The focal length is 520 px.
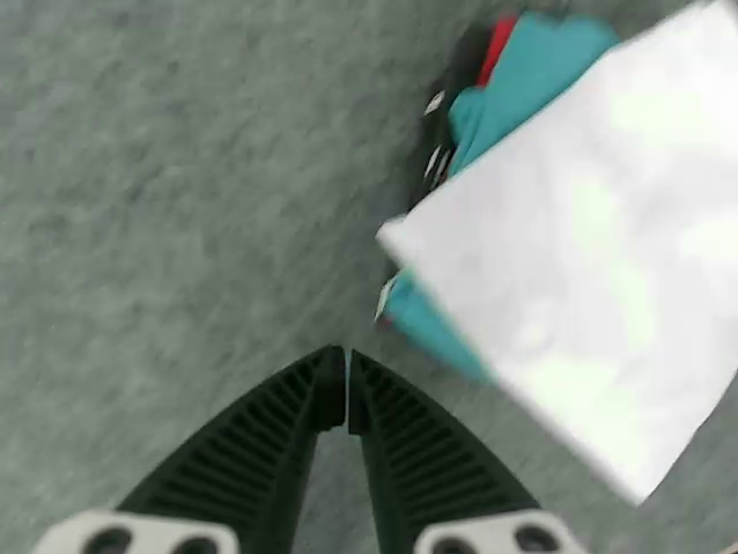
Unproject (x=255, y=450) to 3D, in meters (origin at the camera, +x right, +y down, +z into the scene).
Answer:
(-0.021, 0.032, 0.095)

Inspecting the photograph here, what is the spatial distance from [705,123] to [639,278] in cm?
7.6

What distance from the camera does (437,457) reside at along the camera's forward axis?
9.5 centimetres

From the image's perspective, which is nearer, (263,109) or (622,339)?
(622,339)

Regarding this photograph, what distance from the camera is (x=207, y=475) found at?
87 mm

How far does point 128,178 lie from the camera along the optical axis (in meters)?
0.286

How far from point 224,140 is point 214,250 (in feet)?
0.200

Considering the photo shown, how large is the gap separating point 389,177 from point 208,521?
23.8cm

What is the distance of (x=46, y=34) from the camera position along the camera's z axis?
0.284m

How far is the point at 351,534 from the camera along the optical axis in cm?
29.3

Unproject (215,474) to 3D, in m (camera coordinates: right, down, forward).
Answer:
(-0.026, 0.033, 0.088)

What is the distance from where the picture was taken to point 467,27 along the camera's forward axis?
30.0 centimetres

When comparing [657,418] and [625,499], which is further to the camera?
[625,499]

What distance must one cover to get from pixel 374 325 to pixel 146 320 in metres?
0.124

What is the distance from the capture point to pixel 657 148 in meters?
0.228

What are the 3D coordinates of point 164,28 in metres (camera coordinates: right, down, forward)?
(-0.111, -0.136, 0.288)

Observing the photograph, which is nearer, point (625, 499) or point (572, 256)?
point (572, 256)

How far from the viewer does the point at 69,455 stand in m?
0.285

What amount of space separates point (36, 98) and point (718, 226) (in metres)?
0.346

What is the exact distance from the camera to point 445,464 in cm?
9.3

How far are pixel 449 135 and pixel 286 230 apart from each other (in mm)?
102
